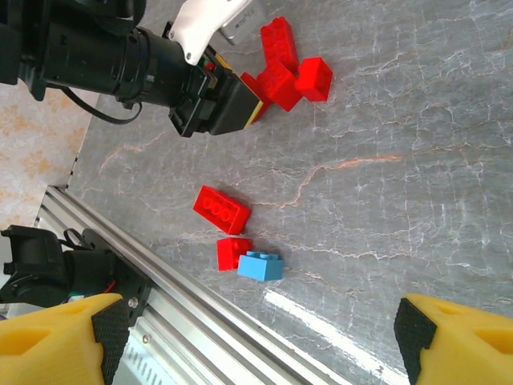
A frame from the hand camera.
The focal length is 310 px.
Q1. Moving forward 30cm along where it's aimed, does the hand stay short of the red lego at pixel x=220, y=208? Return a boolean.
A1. false

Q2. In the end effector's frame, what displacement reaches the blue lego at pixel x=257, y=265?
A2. left: 0.2cm, then down: 11.8cm, then forward: 16.3cm

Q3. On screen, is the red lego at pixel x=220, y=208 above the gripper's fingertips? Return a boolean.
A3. true

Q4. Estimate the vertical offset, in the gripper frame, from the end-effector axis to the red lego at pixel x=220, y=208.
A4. down: 9.7cm

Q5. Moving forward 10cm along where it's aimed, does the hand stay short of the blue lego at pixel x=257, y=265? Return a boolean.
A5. true

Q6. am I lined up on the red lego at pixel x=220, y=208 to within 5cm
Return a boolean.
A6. false

